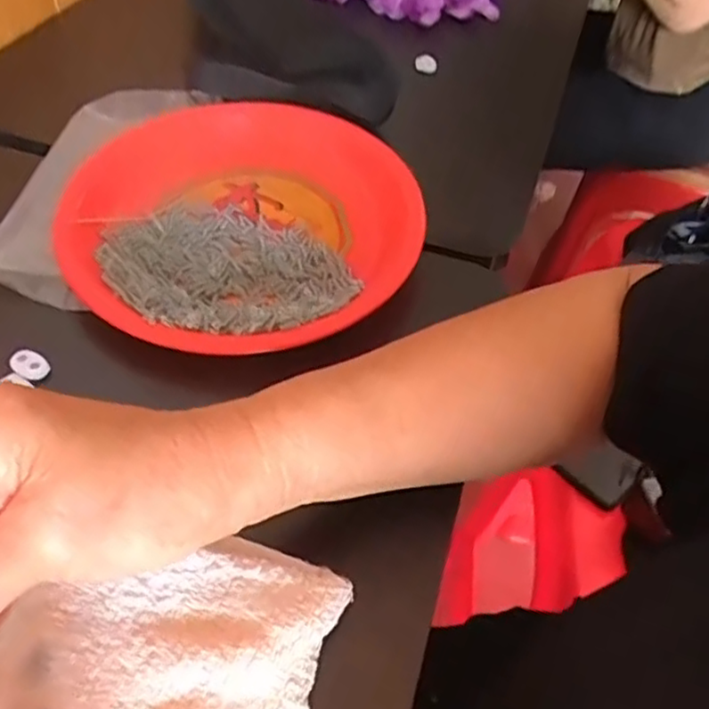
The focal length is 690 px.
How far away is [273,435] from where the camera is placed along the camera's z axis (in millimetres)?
241

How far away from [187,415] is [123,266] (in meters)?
0.212

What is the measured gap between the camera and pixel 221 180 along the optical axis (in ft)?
1.609

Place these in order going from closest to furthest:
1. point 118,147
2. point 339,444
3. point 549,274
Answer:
point 339,444 → point 118,147 → point 549,274

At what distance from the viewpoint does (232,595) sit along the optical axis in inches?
11.29

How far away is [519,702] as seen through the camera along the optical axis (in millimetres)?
458

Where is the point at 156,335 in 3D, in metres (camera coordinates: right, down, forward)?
(-0.110, -0.011, 0.382)

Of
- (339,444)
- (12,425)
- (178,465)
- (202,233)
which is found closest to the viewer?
(12,425)

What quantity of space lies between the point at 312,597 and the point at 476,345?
0.418 ft

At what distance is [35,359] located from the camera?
0.382m

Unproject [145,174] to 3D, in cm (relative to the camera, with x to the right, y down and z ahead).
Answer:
(-15.5, -13.4, 51.0)

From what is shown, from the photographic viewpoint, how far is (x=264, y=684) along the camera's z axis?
260 mm

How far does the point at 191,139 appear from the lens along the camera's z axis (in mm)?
511

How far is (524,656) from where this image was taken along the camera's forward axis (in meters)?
0.481

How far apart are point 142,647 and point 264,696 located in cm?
5.3

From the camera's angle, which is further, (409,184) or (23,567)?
(409,184)

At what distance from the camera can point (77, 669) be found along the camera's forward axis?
0.884 ft

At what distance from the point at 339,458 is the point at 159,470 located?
7.0 centimetres

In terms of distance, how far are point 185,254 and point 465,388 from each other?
22.8 cm

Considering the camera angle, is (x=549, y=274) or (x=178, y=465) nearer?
(x=178, y=465)

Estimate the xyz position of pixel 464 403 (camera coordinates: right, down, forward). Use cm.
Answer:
(4.6, 2.0, 28.7)

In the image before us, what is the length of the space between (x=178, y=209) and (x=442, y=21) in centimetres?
40.7

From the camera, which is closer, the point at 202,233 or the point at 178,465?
the point at 178,465
